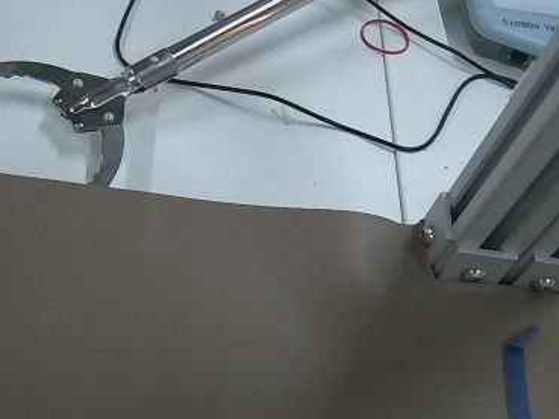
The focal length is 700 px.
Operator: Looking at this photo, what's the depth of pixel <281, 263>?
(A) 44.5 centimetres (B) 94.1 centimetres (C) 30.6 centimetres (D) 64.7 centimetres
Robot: (C) 30.6 centimetres
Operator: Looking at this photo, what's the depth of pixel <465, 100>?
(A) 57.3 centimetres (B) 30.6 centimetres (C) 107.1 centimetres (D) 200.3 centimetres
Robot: (A) 57.3 centimetres
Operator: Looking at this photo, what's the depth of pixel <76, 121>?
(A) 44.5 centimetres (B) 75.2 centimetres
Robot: (A) 44.5 centimetres
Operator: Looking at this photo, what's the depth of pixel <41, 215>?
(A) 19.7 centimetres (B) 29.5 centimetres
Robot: (B) 29.5 centimetres
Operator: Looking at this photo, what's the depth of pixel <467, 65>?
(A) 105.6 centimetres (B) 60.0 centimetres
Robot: (B) 60.0 centimetres
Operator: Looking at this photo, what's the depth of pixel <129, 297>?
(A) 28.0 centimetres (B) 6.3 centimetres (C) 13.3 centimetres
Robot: (A) 28.0 centimetres
